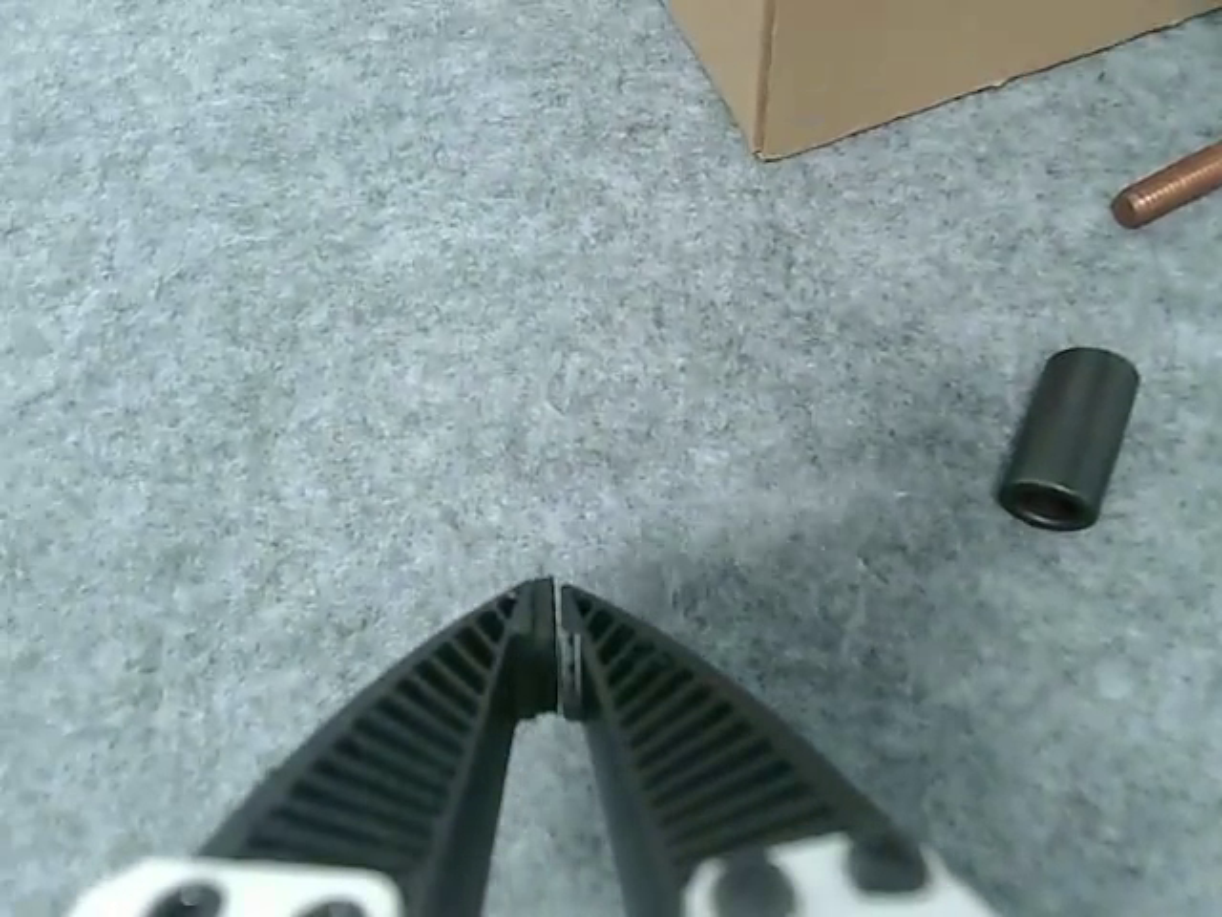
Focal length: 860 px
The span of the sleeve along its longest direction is 0.035 m.
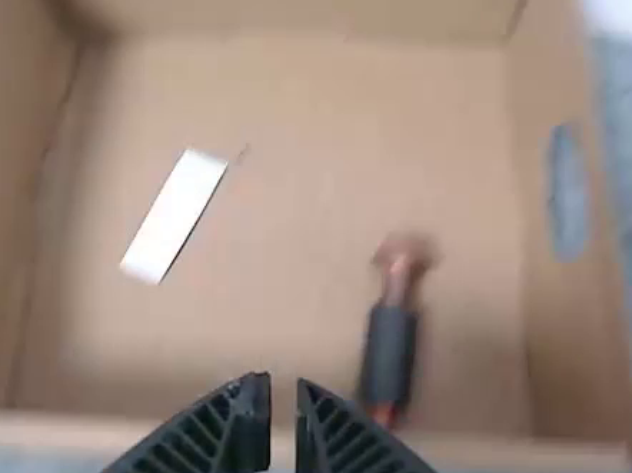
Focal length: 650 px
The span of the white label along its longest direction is 0.055 m.
